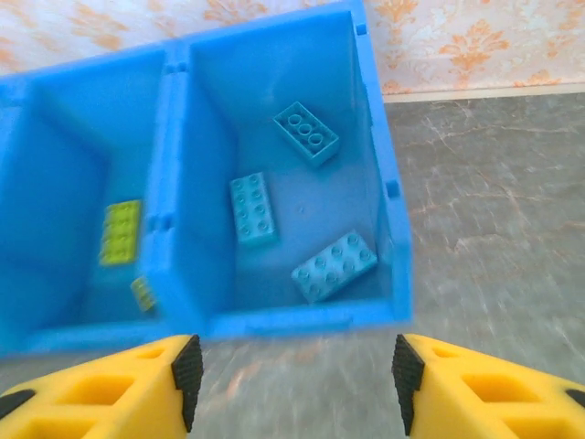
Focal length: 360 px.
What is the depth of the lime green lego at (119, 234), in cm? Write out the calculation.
Physical size ≈ 6.3 cm
Endpoints: (117, 264), (122, 203)
Size in the image = sqrt((122 - 117)^2 + (264 - 203)^2) = 61 px
Depth = focal length * physical size / size in the image = 360 * 6.3 / 61 = 37.2 cm
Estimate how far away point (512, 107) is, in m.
0.341
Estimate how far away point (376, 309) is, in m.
0.235
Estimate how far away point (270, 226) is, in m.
0.312
